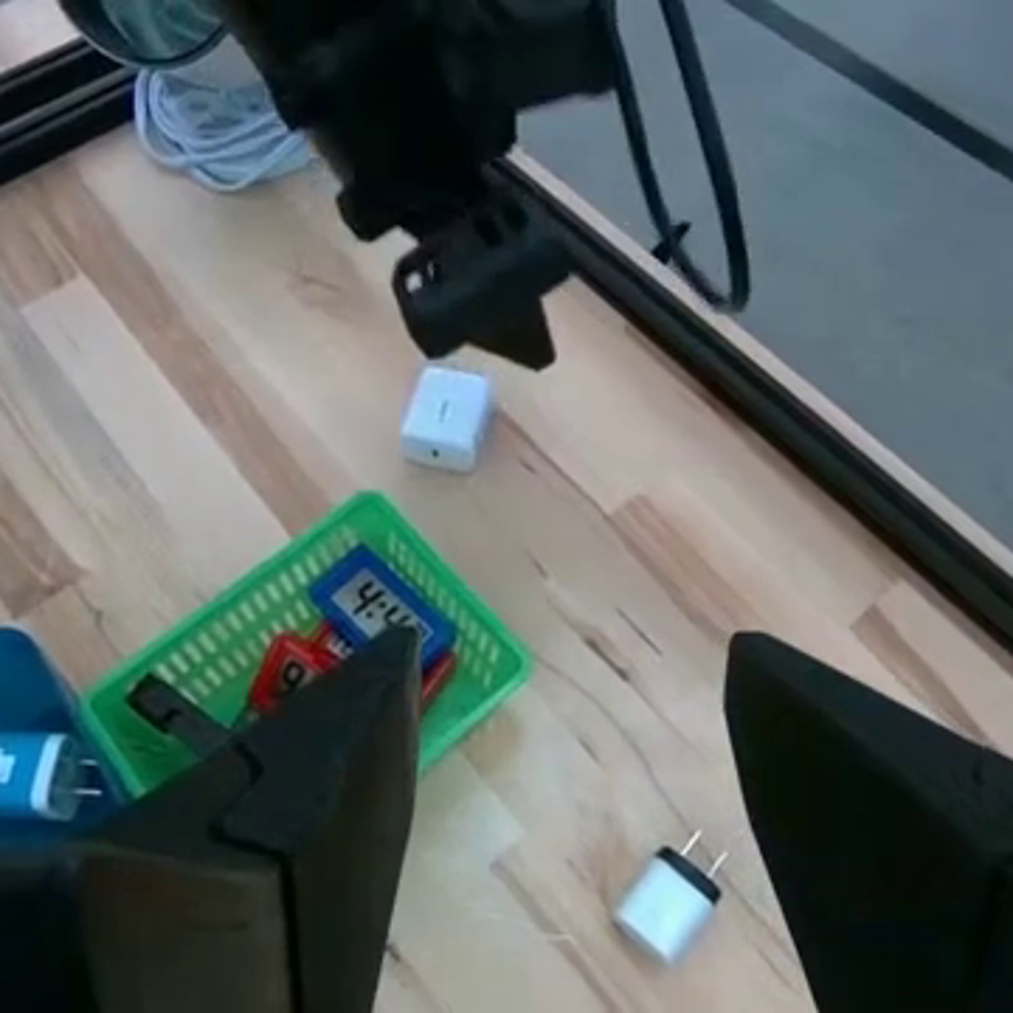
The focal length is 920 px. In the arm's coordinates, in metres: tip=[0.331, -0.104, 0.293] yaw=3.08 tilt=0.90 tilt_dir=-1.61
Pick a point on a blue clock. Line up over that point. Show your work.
Blue clock: pixel (367, 600)
Where the gripper would land: (538, 943)
Error right in the image ≈ -0.076 m
Error up in the image ≈ 0.137 m
Image right, in the arm's axes = (cos(yaw), sin(yaw)) = (cos(3.08), sin(3.08)) = (-0.998, 0.062)
Image up, in the arm's axes = (-sin(yaw), cos(yaw)) = (-0.062, -0.998)
Move = error right × image right + error up × image up = -0.076 × (-0.998, 0.062) + 0.137 × (-0.062, -0.998) = (0.067, -0.141) m
Goal = tip + move = (0.331, -0.104) + (0.067, -0.141) = (0.398, -0.245) m
Length of the move = √(0.067² + (-0.141)²) = 0.156 m
Lined up before moving (within 0.02 m)? 0.156 ≥ 0.02, so no
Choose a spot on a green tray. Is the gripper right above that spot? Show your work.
Green tray: pixel (204, 657)
Where the gripper would land: (538, 943)
Error right in the image ≈ -0.145 m
Error up in the image ≈ 0.109 m
Image right, in the arm's axes = (cos(yaw), sin(yaw)) = (cos(3.08), sin(3.08)) = (-0.998, 0.062)
Image up, in the arm's axes = (-sin(yaw), cos(yaw)) = (-0.062, -0.998)
Move = error right × image right + error up × image up = -0.145 × (-0.998, 0.062) + 0.109 × (-0.062, -0.998) = (0.138, -0.118) m
Goal = tip + move = (0.331, -0.104) + (0.138, -0.118) = (0.469, -0.222) m
Length of the move = √(0.138² + (-0.118)²) = 0.182 m
Lined up (within 0.02 m)? 0.182 ≥ 0.02, so no
